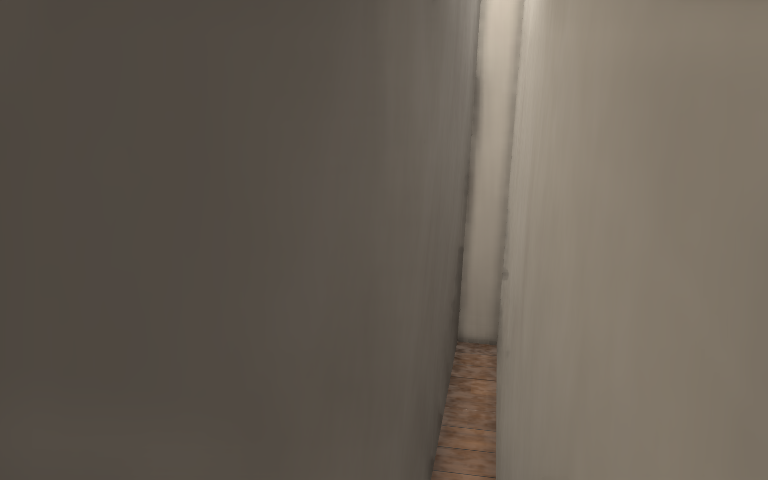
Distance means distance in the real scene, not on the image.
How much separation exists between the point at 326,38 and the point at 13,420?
0.910 ft

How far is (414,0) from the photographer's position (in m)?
0.721

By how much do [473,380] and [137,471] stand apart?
2163 millimetres

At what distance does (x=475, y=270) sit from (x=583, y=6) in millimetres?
2156

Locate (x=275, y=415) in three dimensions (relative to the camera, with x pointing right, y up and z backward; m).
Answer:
(-0.052, -0.083, -0.334)

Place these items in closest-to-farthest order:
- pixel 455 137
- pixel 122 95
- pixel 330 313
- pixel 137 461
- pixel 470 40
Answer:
pixel 122 95
pixel 137 461
pixel 330 313
pixel 455 137
pixel 470 40

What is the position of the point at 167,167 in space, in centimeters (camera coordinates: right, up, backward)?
(-6.3, 2.1, -20.5)

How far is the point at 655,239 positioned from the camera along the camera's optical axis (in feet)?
0.786

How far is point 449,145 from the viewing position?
1.419m

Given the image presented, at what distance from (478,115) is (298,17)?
7.525 feet

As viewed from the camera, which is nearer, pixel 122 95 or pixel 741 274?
pixel 741 274

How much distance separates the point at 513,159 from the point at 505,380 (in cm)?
93.2

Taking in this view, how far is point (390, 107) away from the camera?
0.615 metres

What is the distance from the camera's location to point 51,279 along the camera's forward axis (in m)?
0.154

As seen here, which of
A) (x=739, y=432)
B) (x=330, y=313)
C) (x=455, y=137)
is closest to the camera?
(x=739, y=432)

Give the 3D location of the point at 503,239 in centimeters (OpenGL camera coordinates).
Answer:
(44.4, 0.2, -261.3)

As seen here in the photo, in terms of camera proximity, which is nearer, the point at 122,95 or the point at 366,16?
the point at 122,95

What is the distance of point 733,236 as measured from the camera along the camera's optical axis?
6.42 inches

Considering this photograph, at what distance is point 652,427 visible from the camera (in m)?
0.225

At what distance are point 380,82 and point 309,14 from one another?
0.713 feet

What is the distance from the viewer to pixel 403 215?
2.502 feet

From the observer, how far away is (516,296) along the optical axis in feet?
4.215
